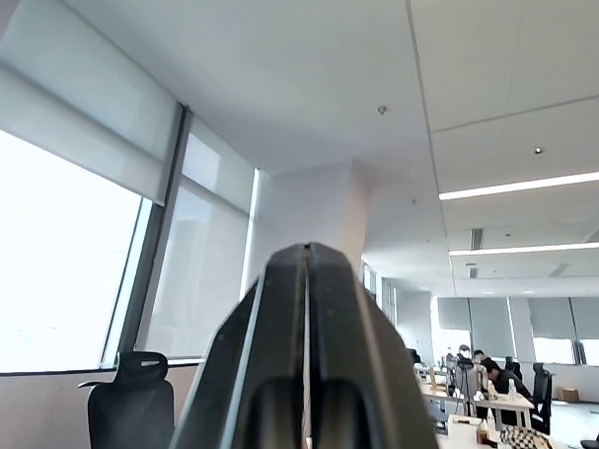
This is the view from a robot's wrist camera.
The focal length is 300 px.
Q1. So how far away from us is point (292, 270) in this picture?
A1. About 7.3cm.

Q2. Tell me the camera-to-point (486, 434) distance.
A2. About 144.4cm.

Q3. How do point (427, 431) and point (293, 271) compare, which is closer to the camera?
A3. Point (427, 431).

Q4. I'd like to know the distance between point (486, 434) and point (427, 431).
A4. About 195.8cm.

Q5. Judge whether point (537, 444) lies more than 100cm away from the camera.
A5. Yes.

